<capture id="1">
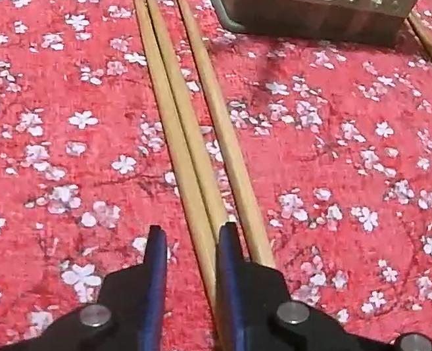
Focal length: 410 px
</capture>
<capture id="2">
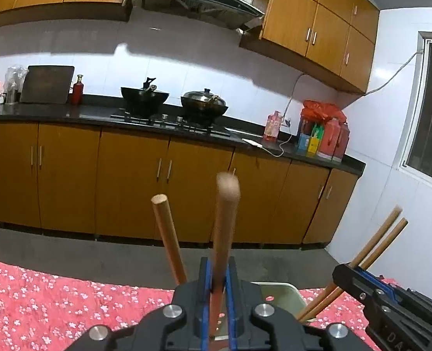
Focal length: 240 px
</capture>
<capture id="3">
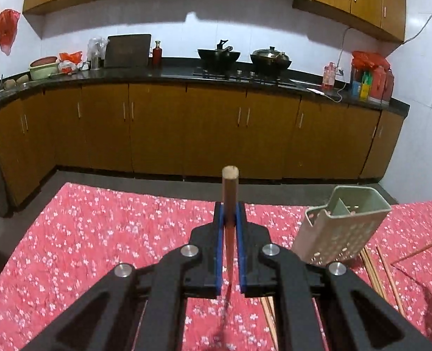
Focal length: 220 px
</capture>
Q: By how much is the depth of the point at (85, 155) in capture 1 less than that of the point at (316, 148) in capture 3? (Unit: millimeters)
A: 1348
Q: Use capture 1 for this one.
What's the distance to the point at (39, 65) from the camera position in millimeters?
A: 164
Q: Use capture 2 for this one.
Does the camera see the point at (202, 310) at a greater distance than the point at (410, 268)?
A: Nope
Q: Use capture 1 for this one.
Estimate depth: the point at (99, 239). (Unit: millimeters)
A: 130
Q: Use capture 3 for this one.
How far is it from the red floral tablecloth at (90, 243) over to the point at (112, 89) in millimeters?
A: 1190
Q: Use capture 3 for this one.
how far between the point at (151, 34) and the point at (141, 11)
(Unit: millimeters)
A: 242
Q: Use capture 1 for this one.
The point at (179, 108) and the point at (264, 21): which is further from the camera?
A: point at (264, 21)
